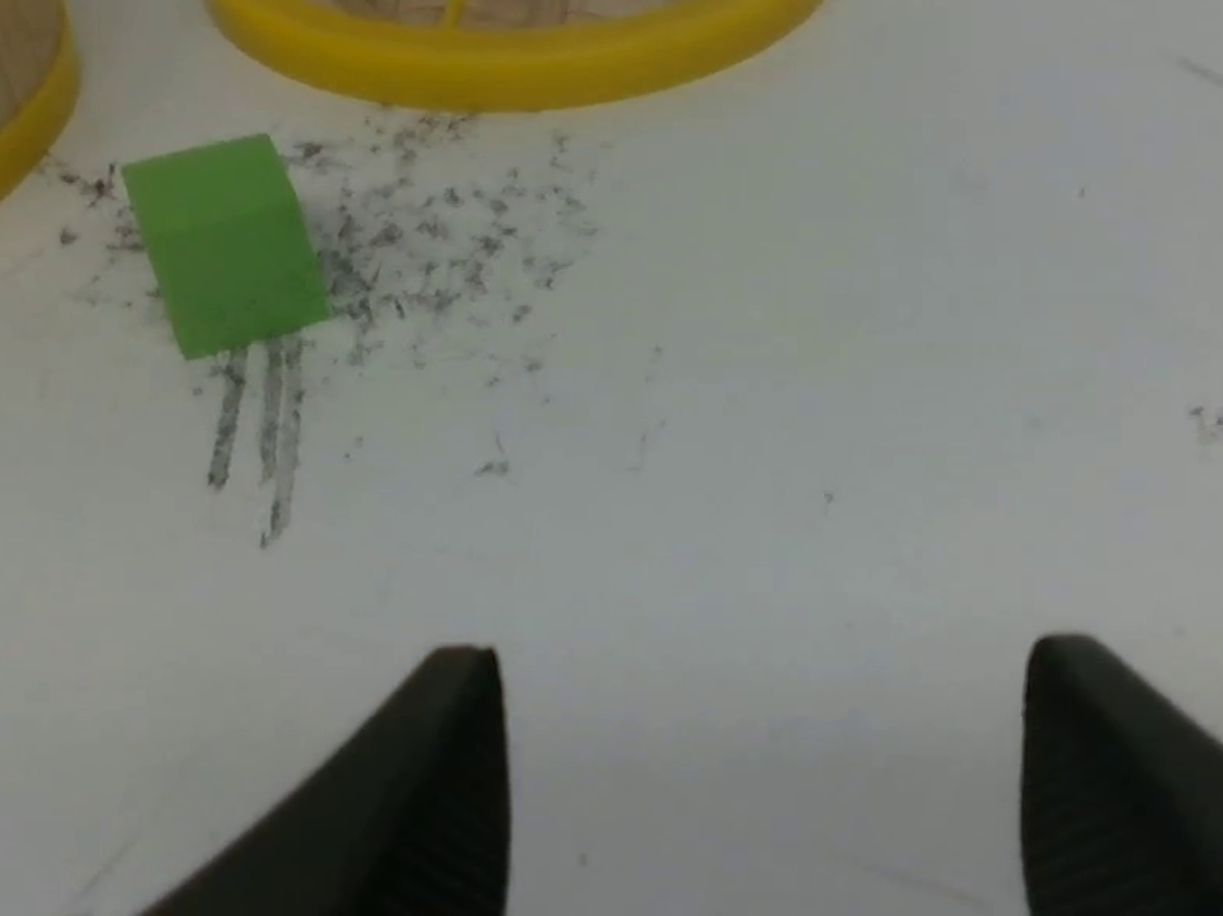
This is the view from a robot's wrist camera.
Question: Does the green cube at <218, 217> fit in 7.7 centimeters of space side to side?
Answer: yep

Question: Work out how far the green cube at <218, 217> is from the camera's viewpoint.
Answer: about 32.3 centimeters

